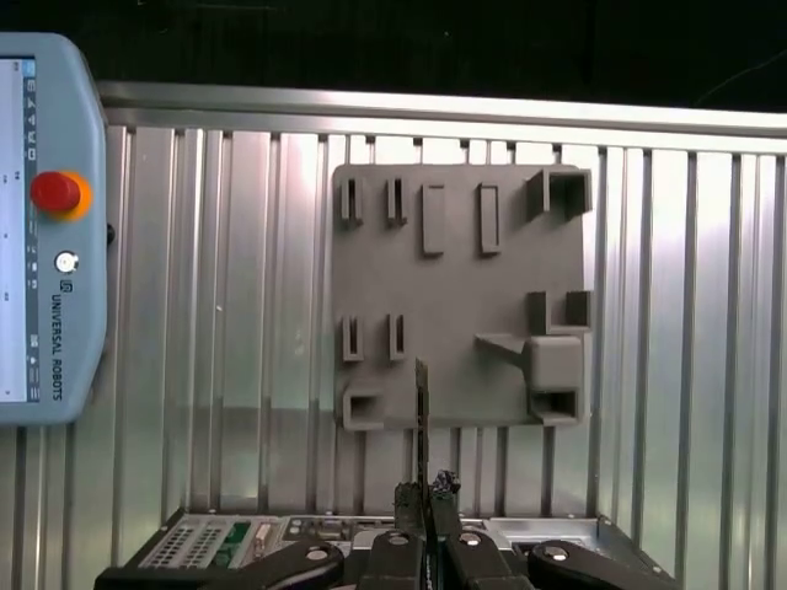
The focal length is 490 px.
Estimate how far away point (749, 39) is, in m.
1.22
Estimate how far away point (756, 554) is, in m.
0.42
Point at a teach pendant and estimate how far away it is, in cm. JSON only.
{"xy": [49, 235], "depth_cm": 35.8}
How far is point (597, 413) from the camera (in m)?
0.41
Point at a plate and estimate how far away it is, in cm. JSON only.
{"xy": [455, 295], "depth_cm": 40.0}
